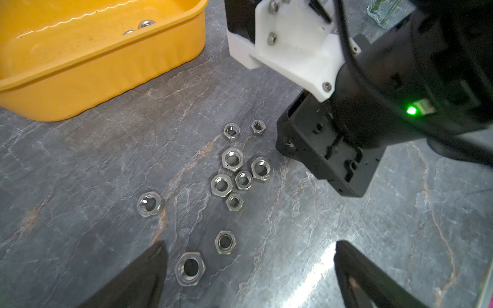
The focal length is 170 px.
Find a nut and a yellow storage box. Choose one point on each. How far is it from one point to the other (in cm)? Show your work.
Nut: pixel (190, 265), depth ≈ 15.8 cm
Yellow storage box: pixel (70, 61), depth ≈ 14.3 cm
Difference in the image plane ≈ 19.3 cm
Depth difference = 15.8 - 14.3 = 1.5 cm
Total distance = √(difference in the image plane² + depth difference²) = √(19.3² + 1.5²) = 19.4 cm
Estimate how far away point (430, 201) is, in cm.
21.0
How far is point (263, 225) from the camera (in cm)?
17.8
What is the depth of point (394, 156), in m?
0.23
